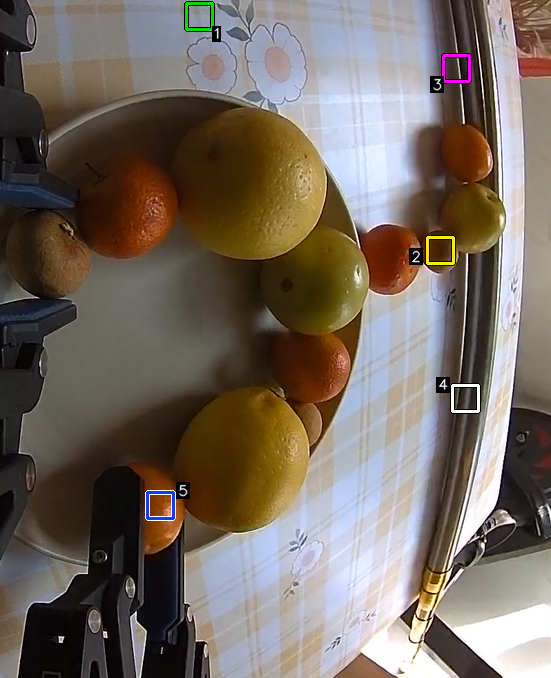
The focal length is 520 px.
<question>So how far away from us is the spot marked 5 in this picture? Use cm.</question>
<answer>Somewhere near 18.6 cm.</answer>
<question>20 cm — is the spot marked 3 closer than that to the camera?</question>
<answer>No</answer>
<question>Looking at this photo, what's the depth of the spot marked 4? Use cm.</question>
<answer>It's 41.8 cm away.</answer>
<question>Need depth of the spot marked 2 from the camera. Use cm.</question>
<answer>Its depth is about 31.9 cm.</answer>
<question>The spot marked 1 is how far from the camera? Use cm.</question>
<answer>I'd estimate 18.2 cm.</answer>
